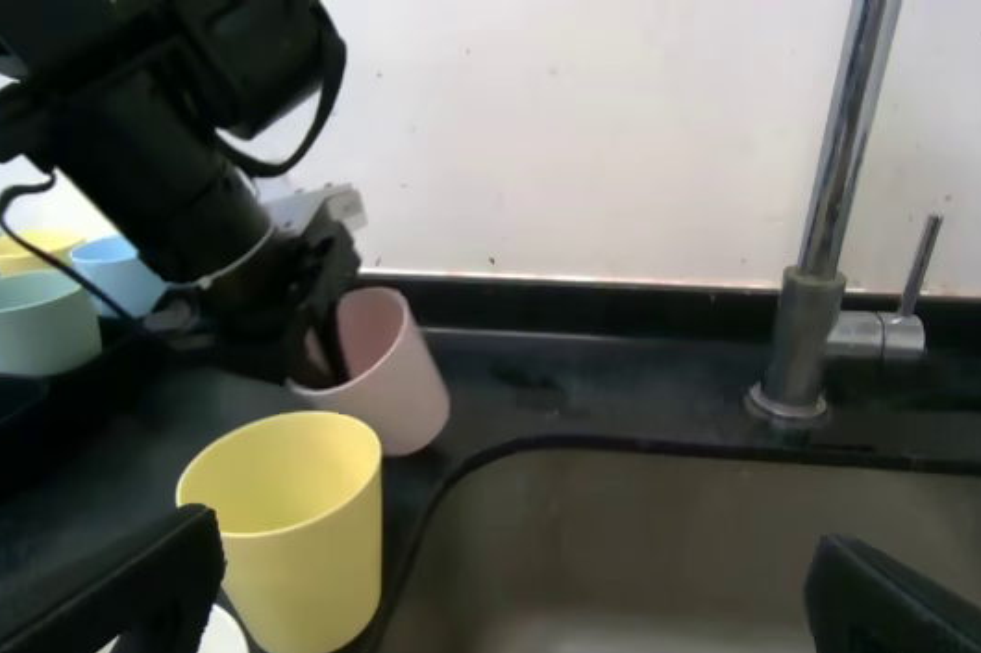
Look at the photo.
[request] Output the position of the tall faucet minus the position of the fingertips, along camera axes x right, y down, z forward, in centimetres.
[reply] (18.0, 0.3, 30.3)
